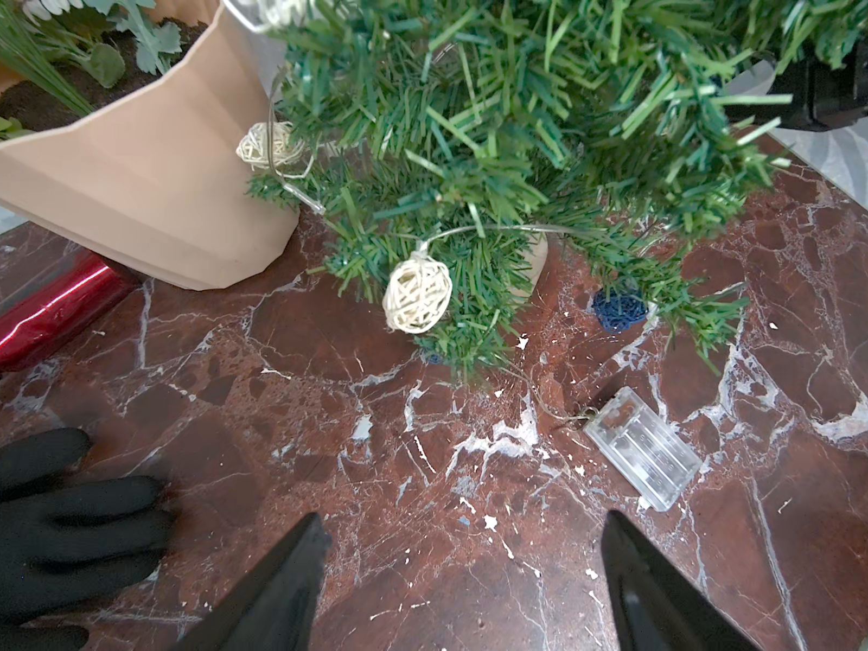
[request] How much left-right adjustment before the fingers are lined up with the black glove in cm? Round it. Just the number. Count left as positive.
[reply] +28
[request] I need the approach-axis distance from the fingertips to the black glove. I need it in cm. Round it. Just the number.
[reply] 9
